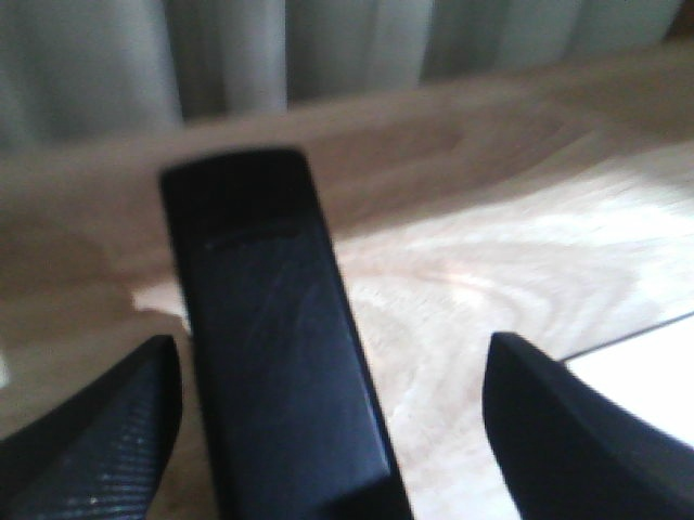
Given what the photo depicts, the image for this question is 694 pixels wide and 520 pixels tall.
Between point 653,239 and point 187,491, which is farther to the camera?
point 653,239

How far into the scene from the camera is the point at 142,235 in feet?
0.722

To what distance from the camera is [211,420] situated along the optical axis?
118 millimetres

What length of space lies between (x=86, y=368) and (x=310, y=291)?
99 mm

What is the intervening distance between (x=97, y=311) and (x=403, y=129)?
0.173 m

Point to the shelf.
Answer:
(488, 271)

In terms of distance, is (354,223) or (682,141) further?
(682,141)

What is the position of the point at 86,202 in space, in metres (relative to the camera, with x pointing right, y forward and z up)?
(-0.107, 0.234, 0.015)

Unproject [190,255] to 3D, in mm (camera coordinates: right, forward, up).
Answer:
(-35, 131, -5)

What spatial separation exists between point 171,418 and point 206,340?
0.021m

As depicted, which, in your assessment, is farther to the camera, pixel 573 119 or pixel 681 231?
pixel 573 119

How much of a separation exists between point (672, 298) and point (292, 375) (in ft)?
0.561

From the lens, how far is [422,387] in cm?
18.5

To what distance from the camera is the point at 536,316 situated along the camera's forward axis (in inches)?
8.11

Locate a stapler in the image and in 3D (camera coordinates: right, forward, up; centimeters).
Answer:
(271, 326), at (-1.5, 12.7, -2.2)

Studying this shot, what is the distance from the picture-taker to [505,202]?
243 mm

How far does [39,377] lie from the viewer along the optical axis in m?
0.179

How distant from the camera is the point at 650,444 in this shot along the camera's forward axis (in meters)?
0.080

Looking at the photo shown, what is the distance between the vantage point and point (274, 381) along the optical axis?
12.3cm
